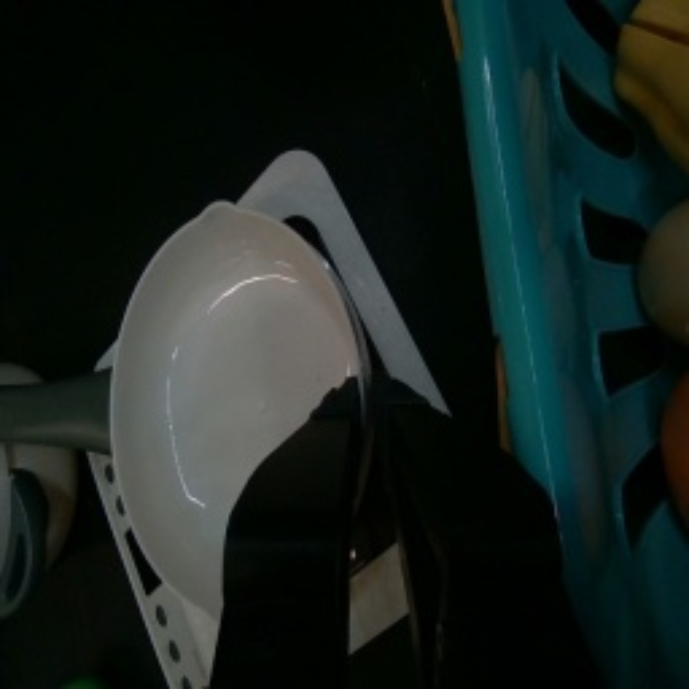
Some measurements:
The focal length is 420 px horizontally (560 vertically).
Euclidean the surface at (17,571)–the surface at (133,267) - 5.4 inches
est. distance the surface at (337,378) to the surface at (292,472) - 3.2 inches
greater camera distance (the surface at (133,267), the surface at (292,472)) - the surface at (133,267)
